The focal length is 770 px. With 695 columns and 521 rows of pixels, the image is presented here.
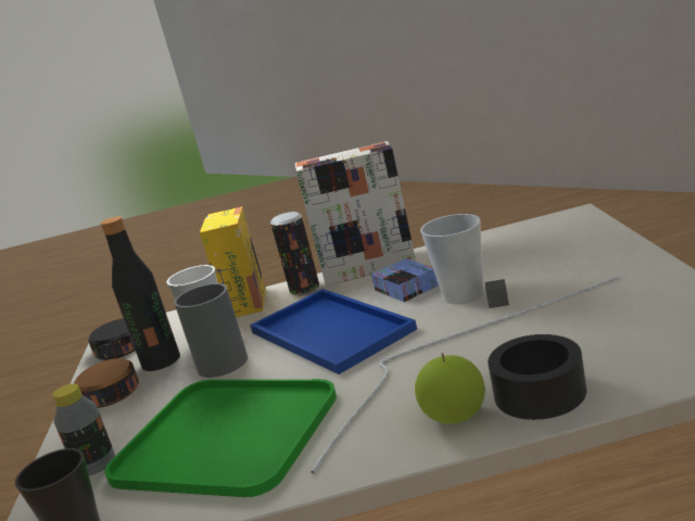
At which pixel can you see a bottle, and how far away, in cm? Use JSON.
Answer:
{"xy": [139, 301], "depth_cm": 112.6}

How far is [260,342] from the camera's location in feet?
3.846

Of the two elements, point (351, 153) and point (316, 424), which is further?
point (351, 153)

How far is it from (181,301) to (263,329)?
0.441 ft

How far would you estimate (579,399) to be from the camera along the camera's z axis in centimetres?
83.4

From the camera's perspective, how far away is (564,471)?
1.939 meters

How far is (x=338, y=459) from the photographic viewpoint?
84.6cm

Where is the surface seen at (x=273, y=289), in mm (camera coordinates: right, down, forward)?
(-130, 50, 1364)

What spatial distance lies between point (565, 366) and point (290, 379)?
1.194 ft

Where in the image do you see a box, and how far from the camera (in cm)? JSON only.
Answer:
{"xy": [355, 212], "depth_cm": 128.1}

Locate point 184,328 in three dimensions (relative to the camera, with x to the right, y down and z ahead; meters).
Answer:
(-0.228, 0.095, 1.088)

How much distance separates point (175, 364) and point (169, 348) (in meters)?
0.024

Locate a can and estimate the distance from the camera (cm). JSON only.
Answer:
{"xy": [108, 381], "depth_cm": 108.3}

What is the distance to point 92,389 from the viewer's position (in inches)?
42.48

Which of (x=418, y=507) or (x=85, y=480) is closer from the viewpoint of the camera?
(x=85, y=480)

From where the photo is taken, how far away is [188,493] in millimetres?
852

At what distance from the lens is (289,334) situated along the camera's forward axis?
1166 millimetres

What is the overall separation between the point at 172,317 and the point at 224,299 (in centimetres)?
30.2

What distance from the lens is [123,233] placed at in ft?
3.649
